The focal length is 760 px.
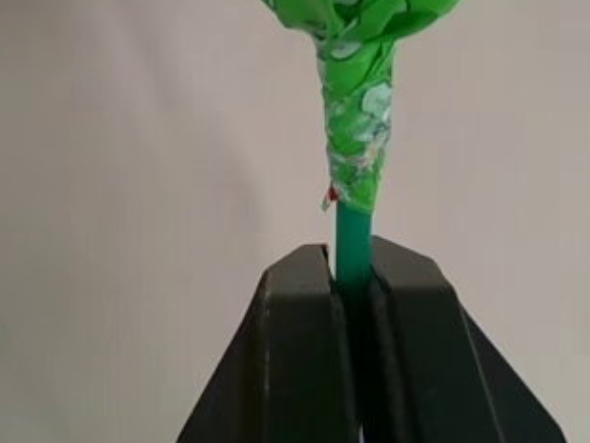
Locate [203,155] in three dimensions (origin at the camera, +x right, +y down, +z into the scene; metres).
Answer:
(-0.021, -0.015, 0.169)

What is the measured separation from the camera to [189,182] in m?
0.167

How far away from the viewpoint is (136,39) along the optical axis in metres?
0.181

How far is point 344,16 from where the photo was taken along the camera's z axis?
73 mm

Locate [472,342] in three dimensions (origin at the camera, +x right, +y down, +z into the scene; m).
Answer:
(0.017, 0.011, 0.071)

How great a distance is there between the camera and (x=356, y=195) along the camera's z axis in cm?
8.1

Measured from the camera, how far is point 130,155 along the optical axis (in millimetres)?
173

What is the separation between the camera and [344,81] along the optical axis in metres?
0.077

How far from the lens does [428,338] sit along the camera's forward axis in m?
0.070

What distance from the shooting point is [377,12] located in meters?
0.073

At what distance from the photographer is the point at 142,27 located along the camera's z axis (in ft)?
0.595

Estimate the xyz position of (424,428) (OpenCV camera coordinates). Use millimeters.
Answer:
(11, 17, 62)
